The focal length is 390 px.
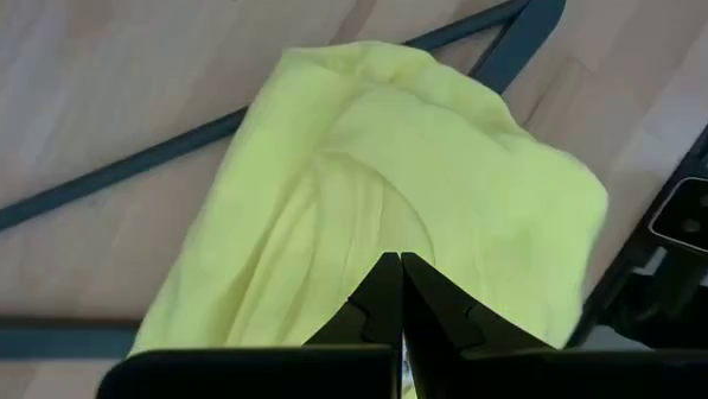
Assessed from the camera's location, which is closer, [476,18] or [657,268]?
[476,18]

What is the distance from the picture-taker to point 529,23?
0.679ft

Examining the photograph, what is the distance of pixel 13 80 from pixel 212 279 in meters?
0.132

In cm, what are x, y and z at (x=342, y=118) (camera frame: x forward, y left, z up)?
(15.9, 0.5, 3.4)

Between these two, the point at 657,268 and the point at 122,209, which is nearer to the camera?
the point at 122,209

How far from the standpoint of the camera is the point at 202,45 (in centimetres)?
19.1

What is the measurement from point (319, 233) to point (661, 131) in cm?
23.5

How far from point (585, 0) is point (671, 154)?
0.119 m

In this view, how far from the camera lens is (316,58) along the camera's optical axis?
0.568ft

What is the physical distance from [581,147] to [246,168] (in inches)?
7.91

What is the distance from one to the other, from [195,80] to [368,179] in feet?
0.339

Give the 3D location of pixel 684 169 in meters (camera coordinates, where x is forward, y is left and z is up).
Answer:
(0.246, -0.218, 0.020)

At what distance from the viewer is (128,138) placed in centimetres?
19.4

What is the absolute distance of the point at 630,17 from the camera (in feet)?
0.737

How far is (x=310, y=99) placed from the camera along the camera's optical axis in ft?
0.553

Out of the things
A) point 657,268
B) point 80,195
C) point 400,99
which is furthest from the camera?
point 657,268

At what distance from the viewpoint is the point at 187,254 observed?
0.608ft

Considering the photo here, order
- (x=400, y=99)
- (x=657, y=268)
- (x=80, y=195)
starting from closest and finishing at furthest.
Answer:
(x=400, y=99)
(x=80, y=195)
(x=657, y=268)

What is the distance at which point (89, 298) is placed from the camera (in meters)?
0.207

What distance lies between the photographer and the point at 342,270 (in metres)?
0.176

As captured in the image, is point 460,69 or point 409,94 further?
point 460,69

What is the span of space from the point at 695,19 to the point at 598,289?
0.180 meters

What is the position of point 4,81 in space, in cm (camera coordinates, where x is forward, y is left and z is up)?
(18.1, 16.3, 5.5)
